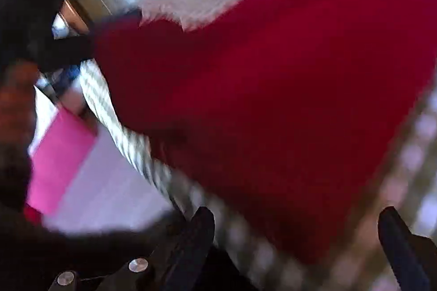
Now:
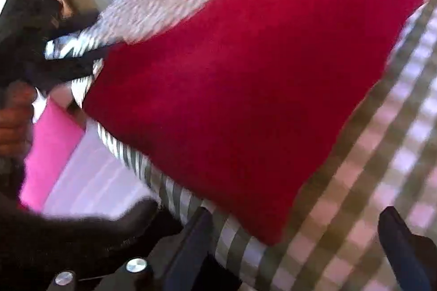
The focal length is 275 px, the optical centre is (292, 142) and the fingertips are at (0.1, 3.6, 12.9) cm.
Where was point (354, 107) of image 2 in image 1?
[401, 120]
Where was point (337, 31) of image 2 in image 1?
[373, 40]
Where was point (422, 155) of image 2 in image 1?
out of view
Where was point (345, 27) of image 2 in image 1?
[380, 35]
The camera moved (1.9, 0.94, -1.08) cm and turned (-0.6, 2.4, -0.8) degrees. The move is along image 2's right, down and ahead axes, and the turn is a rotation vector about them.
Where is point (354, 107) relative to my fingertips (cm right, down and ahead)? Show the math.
Match in image 1: (401, 120)
Lens distortion: too large to triangulate
Estimated depth ~ 19.7 cm
Right of the camera = (x - centre x) * depth / focal length = (354 - 292) * 19.7 / 275 = 4.4 cm
Down from the camera = (y - centre y) * depth / focal length = (107 - 142) * 19.7 / 275 = -2.5 cm
Offset = (right, down, depth) - fingertips = (4.4, -2.5, 19.7) - (0.1, 3.6, 12.9) = (4.3, -6.1, 6.8) cm
Between the fingers? no
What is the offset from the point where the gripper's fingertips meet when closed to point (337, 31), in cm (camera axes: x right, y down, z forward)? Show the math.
Match in image 1: (373, 40)
Lens distortion: too large to triangulate
Estimated depth ~ 21.6 cm
Right of the camera ~ 3.8 cm
Down from the camera ~ -9.4 cm
Offset = (right, down, depth) - fingertips = (3.8, -9.4, 21.6) - (0.1, 3.6, 12.9) = (3.7, -13.0, 8.7) cm
Between the fingers? no
